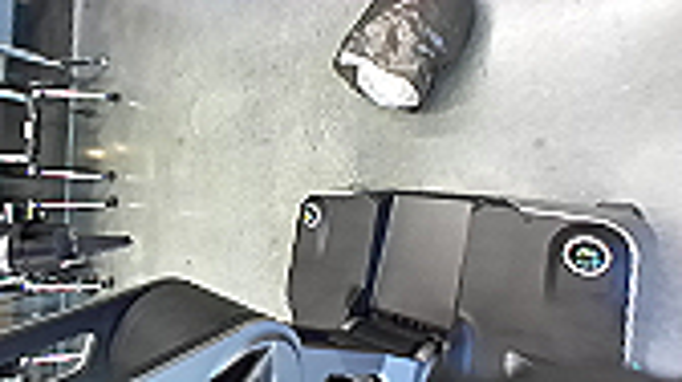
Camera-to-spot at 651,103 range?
0.71 m.
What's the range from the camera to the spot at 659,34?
0.71 m.
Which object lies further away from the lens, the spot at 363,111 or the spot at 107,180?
The spot at 107,180.
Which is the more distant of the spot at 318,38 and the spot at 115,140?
The spot at 115,140.
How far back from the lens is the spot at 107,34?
2.46 m.
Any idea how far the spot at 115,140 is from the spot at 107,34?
0.77 m.
